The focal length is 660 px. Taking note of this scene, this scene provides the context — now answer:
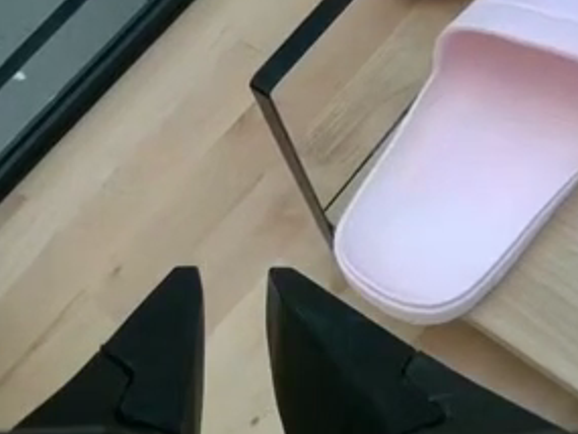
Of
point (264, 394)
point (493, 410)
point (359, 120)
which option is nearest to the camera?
point (493, 410)

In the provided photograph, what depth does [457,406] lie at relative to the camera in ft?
0.219

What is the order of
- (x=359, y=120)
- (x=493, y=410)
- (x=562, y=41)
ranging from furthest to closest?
1. (x=359, y=120)
2. (x=562, y=41)
3. (x=493, y=410)

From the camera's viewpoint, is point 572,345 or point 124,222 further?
point 124,222

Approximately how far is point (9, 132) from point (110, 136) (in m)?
1.323

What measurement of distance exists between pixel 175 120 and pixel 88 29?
1.422 metres

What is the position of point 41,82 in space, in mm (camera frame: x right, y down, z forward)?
(-678, -369, 1703)

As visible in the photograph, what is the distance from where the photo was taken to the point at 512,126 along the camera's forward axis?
340mm

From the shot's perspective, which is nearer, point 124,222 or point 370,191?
point 370,191

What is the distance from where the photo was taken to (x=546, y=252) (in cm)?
34.1

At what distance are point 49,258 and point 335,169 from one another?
0.209m

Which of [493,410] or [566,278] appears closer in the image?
[493,410]

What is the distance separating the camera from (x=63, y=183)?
47.6cm

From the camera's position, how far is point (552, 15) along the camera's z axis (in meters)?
0.326

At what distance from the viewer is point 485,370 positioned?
368mm

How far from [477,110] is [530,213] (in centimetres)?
6.0

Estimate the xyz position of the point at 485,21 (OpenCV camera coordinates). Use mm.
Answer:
(93, -95, 332)

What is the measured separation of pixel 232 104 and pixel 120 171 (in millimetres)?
95

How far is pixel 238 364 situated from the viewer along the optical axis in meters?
0.395

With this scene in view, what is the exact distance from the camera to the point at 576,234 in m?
0.343

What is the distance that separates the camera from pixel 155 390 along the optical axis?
6.5cm

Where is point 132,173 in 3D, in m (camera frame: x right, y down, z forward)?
(-0.114, -0.032, 0.467)

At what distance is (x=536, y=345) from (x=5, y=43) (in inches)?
72.70
